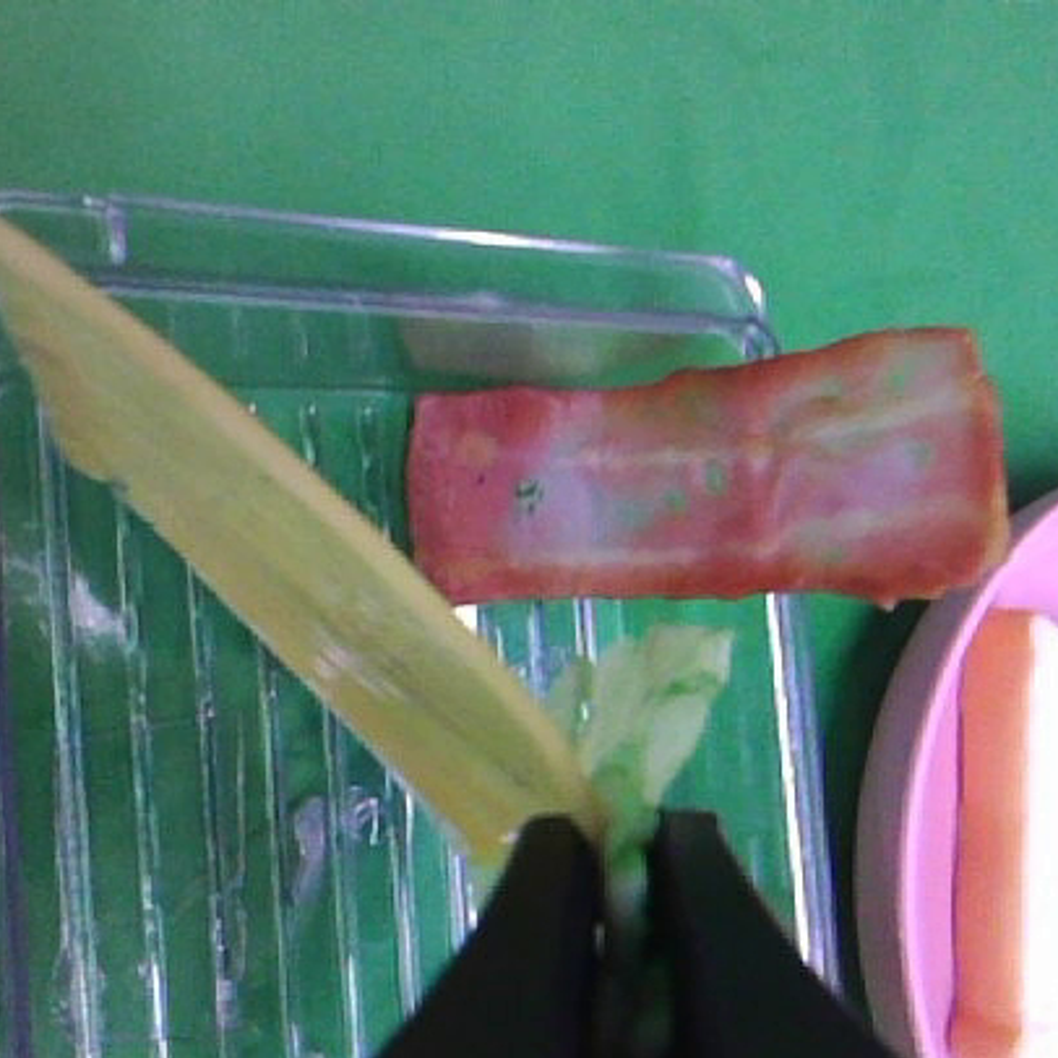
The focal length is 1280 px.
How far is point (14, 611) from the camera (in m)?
0.208
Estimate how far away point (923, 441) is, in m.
0.207
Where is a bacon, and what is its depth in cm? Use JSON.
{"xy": [840, 467], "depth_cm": 21.9}
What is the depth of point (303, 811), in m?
0.230
